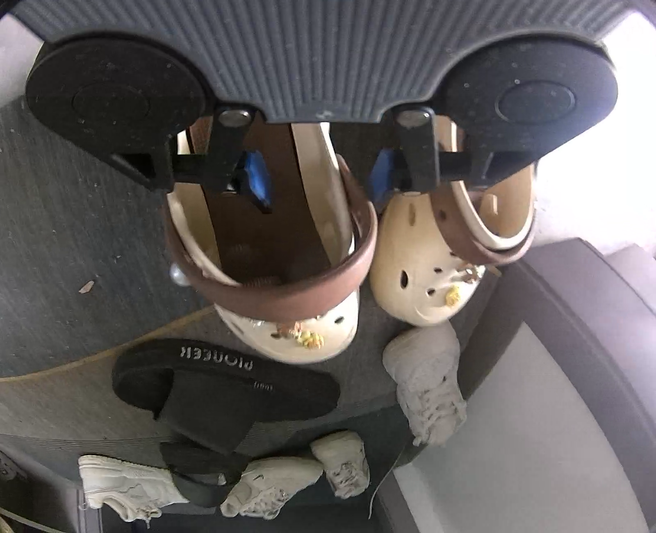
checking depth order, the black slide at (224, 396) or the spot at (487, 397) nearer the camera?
black slide at (224, 396)
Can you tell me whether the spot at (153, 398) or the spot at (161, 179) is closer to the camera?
spot at (161, 179)
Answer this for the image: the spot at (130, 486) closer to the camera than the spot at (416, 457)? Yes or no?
yes
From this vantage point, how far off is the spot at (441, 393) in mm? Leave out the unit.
364
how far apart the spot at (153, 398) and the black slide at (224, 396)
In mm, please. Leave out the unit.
88
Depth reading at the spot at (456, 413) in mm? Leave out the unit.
389
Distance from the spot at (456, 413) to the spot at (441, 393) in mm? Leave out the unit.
66
